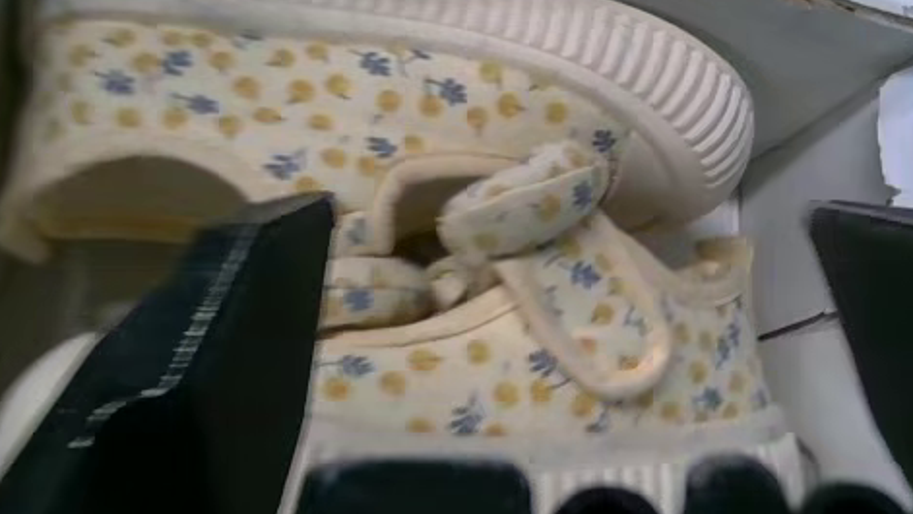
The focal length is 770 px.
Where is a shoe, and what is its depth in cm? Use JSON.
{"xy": [221, 68], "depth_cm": 15.4}
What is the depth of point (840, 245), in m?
0.097
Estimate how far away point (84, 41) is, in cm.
14.7
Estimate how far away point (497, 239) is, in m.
0.153
